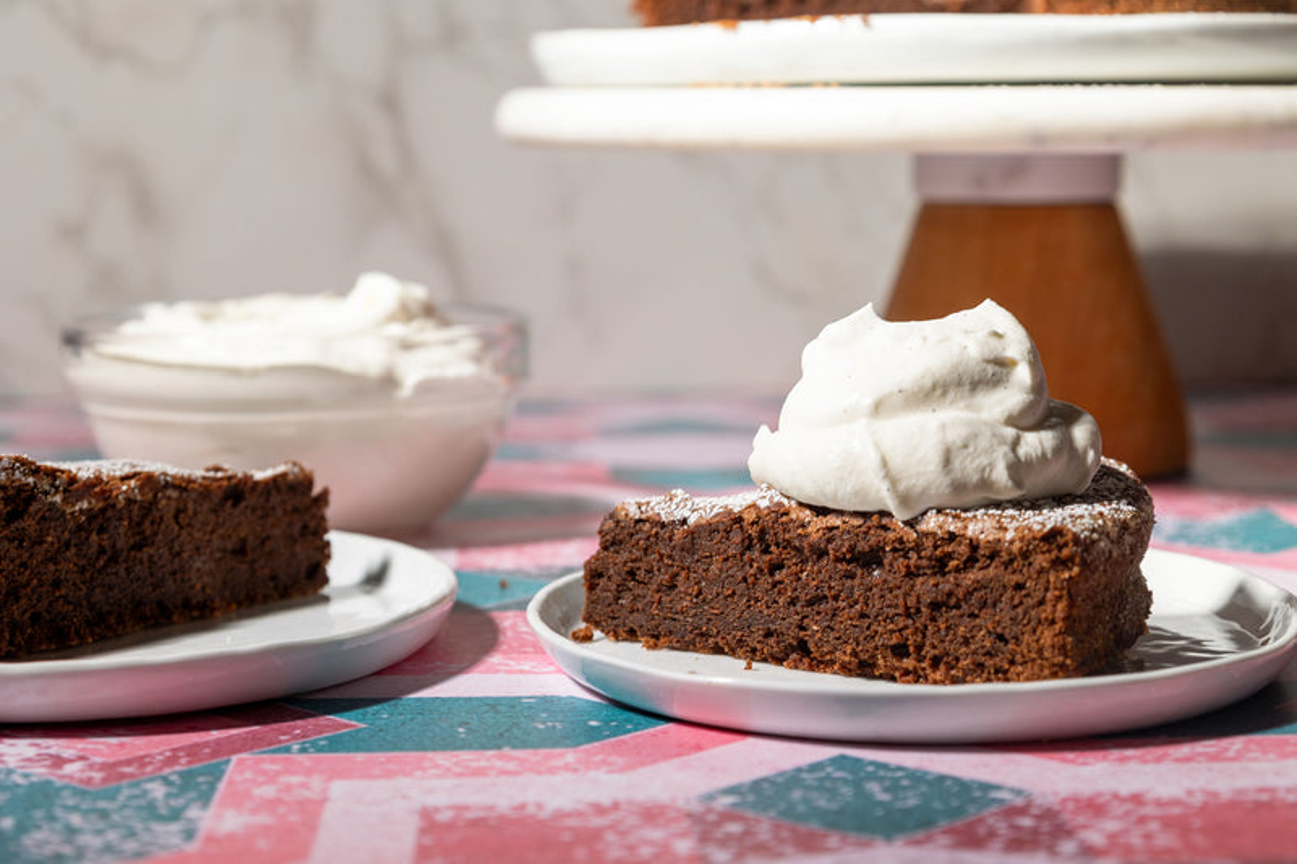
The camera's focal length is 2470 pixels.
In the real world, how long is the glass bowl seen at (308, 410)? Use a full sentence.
The object referred to as the glass bowl seen at (308, 410) is roughly 111mm long.
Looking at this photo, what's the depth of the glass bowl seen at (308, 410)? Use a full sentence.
Along the camera's viewing axis, the glass bowl seen at (308, 410) is 631mm out.
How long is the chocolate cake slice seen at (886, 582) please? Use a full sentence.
At its longest, the chocolate cake slice seen at (886, 582) measures roughly 114mm.
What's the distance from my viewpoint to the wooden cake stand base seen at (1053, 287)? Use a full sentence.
Seen from the camera, the wooden cake stand base seen at (1053, 287) lies at a depth of 737mm.
